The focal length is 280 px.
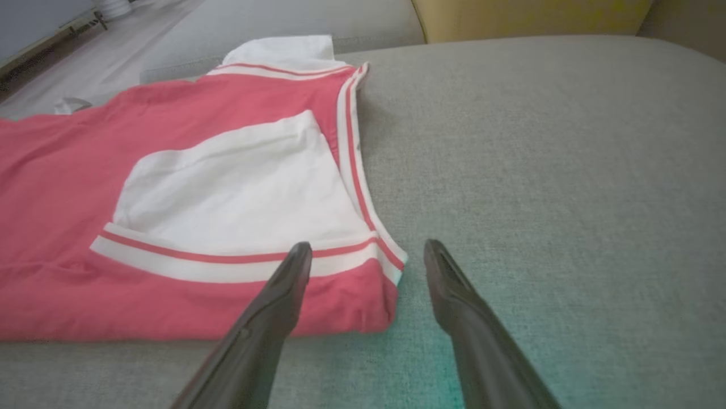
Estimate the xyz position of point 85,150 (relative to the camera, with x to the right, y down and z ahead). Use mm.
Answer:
(-233, -64, 225)

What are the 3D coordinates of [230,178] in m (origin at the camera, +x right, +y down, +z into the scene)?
(-0.082, -0.031, 0.172)

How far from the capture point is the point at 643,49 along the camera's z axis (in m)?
0.265

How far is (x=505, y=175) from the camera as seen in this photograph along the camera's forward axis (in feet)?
0.547

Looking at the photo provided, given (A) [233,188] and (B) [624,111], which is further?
(B) [624,111]

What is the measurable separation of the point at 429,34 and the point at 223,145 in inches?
18.66

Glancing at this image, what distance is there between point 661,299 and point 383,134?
17.4cm

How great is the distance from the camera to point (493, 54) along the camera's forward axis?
26.6 cm

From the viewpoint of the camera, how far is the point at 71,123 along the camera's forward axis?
0.250 metres

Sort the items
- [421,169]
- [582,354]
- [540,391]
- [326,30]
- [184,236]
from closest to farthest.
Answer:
[540,391] < [582,354] < [184,236] < [421,169] < [326,30]

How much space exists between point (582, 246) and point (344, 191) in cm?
12.7

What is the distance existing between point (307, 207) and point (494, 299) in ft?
0.348

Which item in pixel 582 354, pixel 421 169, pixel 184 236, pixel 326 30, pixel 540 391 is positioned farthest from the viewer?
pixel 326 30

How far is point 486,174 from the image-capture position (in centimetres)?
16.8

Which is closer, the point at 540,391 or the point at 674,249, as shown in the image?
the point at 540,391

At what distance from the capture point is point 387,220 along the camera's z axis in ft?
0.512

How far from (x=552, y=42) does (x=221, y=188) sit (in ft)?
1.127

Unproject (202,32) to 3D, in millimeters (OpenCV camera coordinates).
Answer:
(-303, -368, 512)

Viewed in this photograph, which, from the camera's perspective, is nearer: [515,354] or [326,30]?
[515,354]

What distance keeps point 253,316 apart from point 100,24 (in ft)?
12.531

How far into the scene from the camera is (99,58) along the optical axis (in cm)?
173.6

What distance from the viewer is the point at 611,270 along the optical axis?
0.423ft

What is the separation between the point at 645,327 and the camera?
114mm
